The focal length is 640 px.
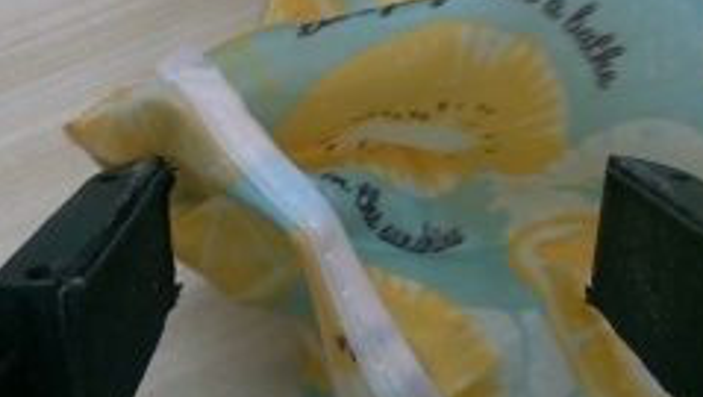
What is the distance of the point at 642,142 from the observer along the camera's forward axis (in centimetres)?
11.1

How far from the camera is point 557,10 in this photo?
12.0cm

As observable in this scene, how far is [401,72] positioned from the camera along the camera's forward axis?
99 mm

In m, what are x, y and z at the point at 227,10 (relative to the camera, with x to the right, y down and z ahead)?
(-0.036, -0.055, 0.183)

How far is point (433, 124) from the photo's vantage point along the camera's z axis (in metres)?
0.110

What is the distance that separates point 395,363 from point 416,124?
0.138 ft

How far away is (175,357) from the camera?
15.1cm

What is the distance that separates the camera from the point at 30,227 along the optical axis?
0.495 feet

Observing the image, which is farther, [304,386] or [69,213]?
[304,386]

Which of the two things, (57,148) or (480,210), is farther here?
(57,148)

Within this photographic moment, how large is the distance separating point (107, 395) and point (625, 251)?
7.2 centimetres

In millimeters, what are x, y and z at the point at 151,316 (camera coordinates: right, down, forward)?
(-28, 16, 89)

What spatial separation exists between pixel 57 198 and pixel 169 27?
0.057m

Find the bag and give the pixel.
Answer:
(475,107)

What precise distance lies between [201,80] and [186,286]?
83 mm

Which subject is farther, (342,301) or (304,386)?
(304,386)

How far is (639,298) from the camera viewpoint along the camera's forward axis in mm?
91

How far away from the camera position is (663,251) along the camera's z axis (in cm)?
8.5
